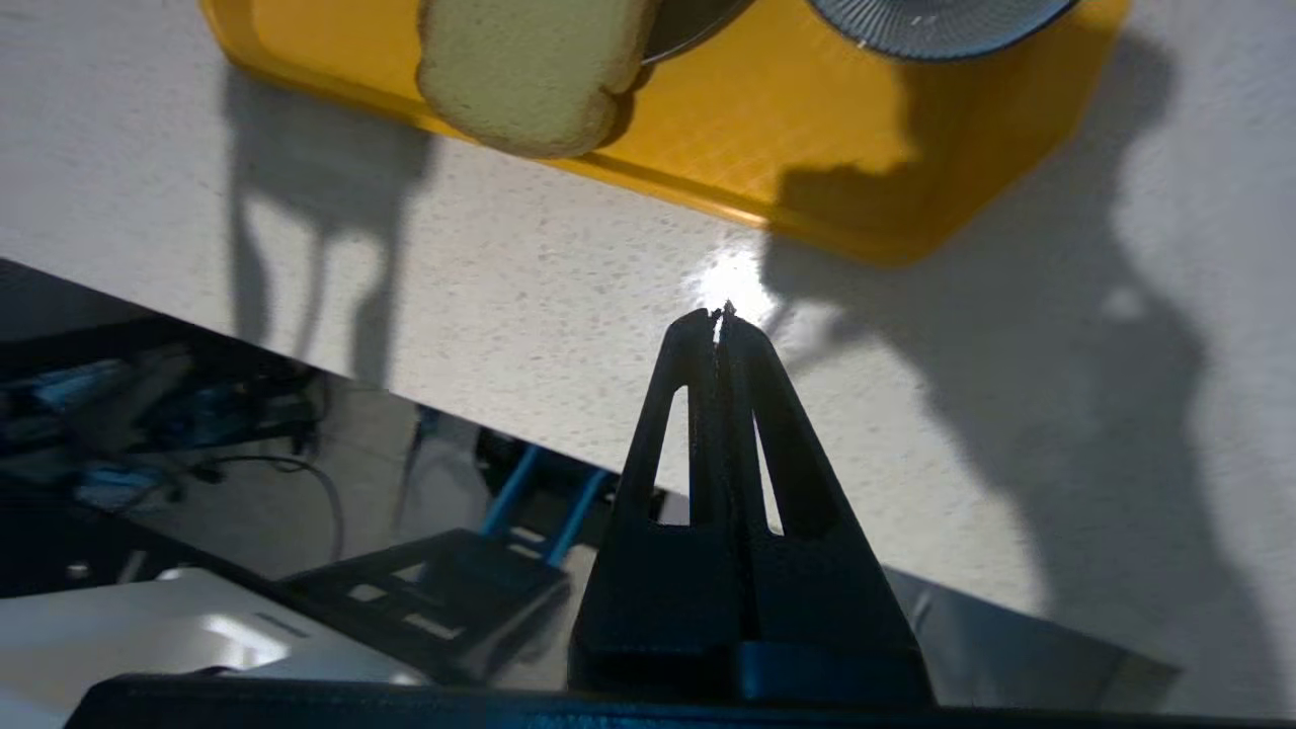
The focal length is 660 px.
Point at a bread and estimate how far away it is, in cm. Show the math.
Location: (529, 64)
Endpoints: (416, 78), (634, 78)
Size in pixels = 634 − 416 = 218 px
Physical size ≈ 9.5 cm
Distance from the camera = focal length × physical size ÷ size in pixels = 660 × 9.5 ÷ 218 = 28.8 cm
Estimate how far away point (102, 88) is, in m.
0.362
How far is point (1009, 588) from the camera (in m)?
0.318
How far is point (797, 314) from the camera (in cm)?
31.3
